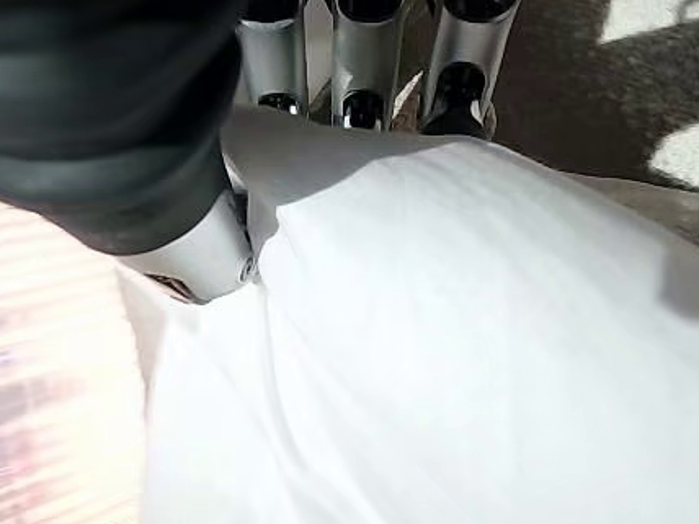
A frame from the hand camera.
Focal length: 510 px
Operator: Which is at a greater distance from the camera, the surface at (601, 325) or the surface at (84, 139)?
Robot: The surface at (601, 325)
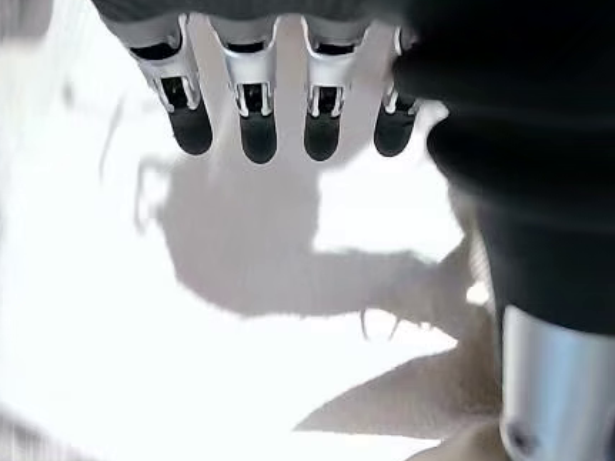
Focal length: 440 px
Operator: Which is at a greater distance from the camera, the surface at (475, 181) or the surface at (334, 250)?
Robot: The surface at (334, 250)
